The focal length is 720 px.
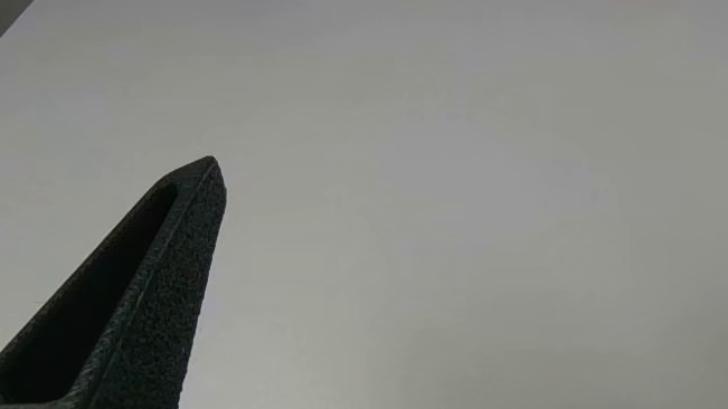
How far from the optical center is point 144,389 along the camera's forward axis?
9.2 centimetres

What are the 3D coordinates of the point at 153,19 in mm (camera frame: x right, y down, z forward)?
(-121, -109, 440)

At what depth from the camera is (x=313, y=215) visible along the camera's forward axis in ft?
1.002

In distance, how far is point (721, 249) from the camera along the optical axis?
26.0 cm

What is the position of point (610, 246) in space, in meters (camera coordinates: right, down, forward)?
(0.095, 0.016, 0.269)

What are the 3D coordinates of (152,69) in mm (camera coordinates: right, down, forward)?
(-111, -72, 402)

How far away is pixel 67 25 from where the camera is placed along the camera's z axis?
1.481ft

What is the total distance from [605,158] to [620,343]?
96 millimetres

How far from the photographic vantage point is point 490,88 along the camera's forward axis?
34.9cm

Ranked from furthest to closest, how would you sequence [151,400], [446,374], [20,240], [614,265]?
[20,240], [614,265], [446,374], [151,400]

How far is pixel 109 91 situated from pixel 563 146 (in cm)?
23.6

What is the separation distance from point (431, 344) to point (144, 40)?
267 mm

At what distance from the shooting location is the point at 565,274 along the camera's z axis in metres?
0.263

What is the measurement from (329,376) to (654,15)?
268mm

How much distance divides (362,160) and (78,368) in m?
0.245

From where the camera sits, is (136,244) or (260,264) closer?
(136,244)

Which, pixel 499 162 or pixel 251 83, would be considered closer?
pixel 499 162

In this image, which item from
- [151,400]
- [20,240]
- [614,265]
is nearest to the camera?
[151,400]

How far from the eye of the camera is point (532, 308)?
0.255 meters

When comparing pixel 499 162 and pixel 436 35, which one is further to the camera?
pixel 436 35

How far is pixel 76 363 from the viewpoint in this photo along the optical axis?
8.6 cm

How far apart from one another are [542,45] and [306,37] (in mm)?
129

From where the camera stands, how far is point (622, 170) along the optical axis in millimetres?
297
